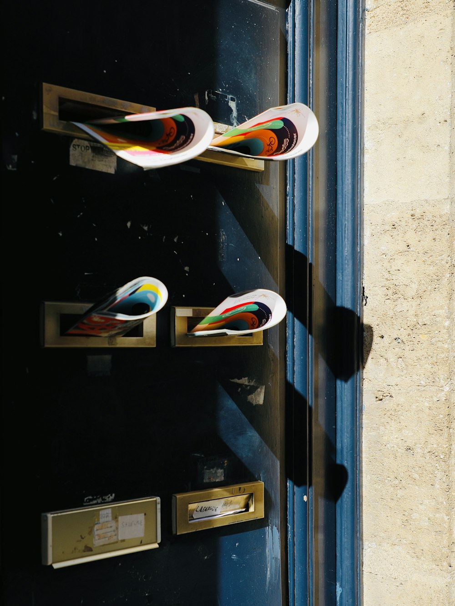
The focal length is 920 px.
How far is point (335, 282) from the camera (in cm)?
227.9
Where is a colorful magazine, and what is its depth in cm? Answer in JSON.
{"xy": [154, 135], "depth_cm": 180.5}
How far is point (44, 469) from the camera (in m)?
1.797
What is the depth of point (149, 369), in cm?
194.3
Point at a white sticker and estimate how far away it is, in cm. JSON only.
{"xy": [92, 156], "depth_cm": 187.0}
